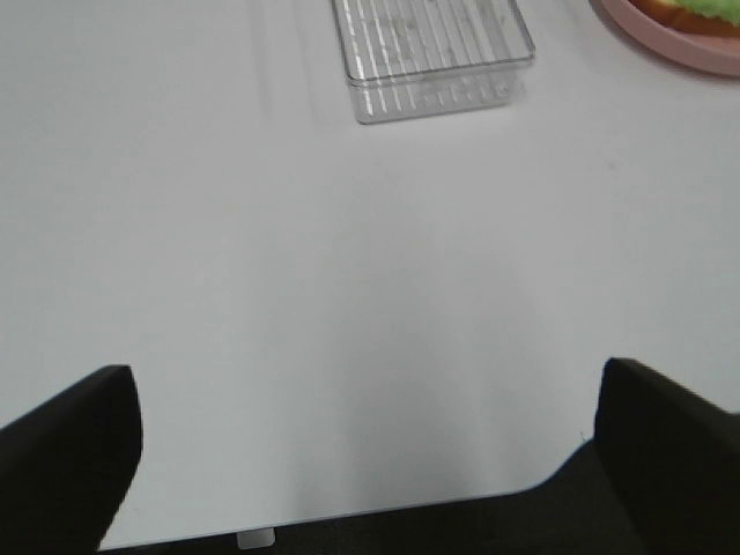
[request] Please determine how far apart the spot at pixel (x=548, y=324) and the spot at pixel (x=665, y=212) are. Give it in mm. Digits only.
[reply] 122
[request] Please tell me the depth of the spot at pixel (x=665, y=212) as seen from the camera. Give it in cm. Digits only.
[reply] 39.3
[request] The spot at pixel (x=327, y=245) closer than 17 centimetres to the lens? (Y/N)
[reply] N.
